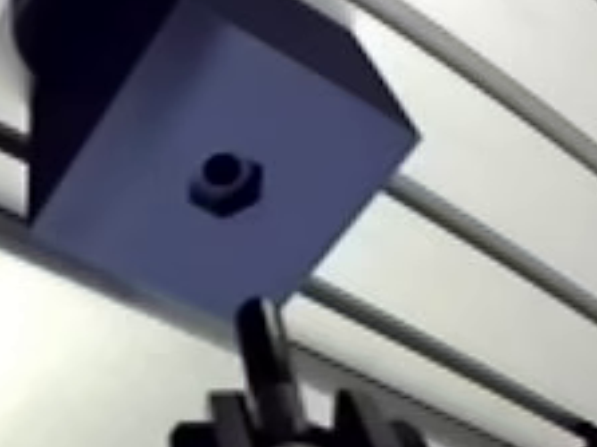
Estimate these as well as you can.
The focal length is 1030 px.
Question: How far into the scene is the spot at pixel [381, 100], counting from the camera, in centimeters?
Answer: 26.9 cm from the camera.

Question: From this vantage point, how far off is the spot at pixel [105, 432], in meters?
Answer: Approximately 0.379 m.

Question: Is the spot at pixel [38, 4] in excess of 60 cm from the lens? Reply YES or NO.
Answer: NO

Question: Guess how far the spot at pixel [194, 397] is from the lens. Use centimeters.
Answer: Roughly 38.0 cm from the viewpoint.

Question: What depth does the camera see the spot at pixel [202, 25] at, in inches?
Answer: Depth: 9.3 in.

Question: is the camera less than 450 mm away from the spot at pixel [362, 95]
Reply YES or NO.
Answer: YES

